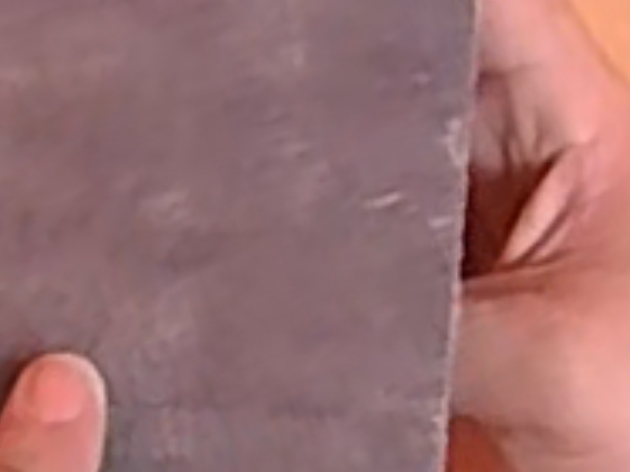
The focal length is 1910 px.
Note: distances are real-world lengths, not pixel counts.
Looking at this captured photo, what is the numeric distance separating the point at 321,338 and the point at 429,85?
0.046 metres

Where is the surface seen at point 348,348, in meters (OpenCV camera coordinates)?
(0.005, 0.017, 0.294)

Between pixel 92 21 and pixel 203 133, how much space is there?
0.029m

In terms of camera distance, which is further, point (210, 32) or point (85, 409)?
point (210, 32)

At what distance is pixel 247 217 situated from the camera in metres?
0.303

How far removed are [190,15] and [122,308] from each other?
53 mm

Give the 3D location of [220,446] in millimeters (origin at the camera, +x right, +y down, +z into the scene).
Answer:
(-14, 32, 289)

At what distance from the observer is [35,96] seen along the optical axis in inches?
12.37

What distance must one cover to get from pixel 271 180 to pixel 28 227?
3.9 centimetres

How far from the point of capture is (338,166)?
30.3 cm

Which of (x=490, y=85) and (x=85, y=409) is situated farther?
(x=490, y=85)

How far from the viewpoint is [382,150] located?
0.998ft

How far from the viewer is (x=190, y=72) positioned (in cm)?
31.3

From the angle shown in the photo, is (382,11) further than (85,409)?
Yes

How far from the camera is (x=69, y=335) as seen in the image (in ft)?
0.972

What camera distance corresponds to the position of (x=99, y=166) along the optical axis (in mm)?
309

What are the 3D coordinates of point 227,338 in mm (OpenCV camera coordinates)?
(-14, 16, 296)

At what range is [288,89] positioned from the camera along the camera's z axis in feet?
1.016

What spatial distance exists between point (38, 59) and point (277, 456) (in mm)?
80

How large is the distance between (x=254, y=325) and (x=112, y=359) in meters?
0.023

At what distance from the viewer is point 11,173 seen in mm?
308
